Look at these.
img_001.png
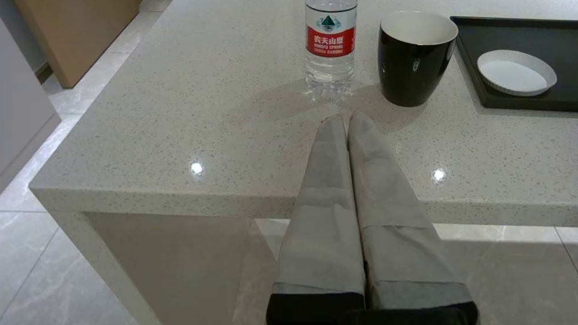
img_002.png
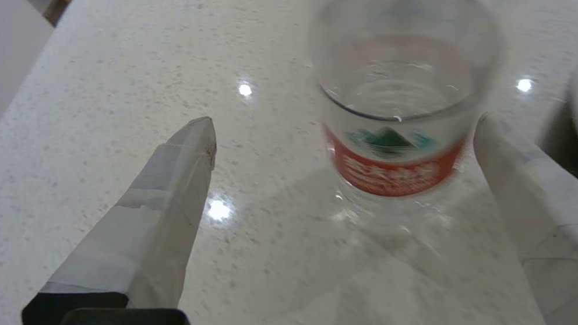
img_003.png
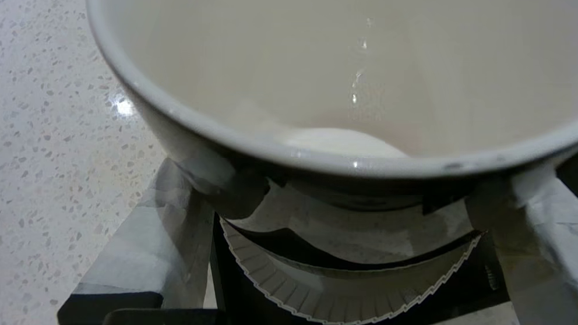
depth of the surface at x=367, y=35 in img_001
roughly 0.626 m
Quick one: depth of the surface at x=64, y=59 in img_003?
roughly 0.232 m
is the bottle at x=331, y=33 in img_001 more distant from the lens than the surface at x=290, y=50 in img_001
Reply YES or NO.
NO
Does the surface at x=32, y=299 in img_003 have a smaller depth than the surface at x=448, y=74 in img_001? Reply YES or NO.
YES
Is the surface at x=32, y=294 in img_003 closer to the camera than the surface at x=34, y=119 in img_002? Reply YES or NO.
YES
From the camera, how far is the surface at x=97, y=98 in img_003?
roughly 0.216 m
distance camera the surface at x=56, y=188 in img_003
roughly 0.201 m
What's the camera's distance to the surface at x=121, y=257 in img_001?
roughly 0.515 m
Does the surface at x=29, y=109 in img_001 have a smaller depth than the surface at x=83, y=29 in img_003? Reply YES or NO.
NO
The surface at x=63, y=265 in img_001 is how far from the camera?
roughly 1.238 m
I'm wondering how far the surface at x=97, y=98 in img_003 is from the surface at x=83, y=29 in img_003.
roughly 0.056 m
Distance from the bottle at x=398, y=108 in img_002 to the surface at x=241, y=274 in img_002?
roughly 0.147 m
